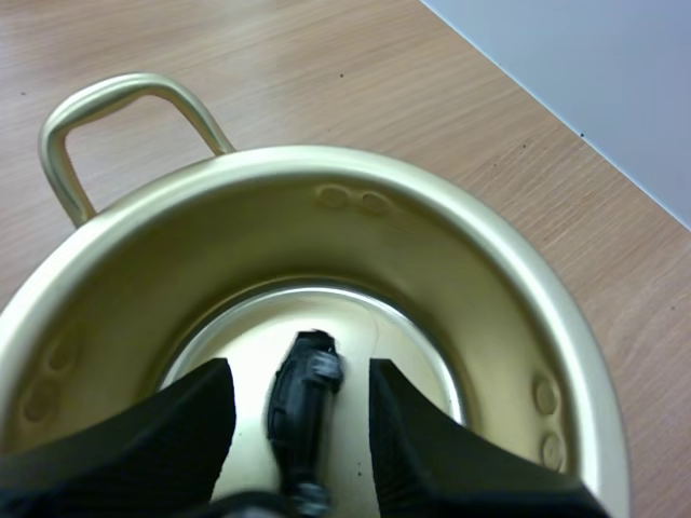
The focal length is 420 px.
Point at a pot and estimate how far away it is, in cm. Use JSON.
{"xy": [486, 302], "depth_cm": 13.0}
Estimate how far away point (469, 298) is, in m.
0.14
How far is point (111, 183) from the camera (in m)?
0.22
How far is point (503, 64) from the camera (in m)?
0.27
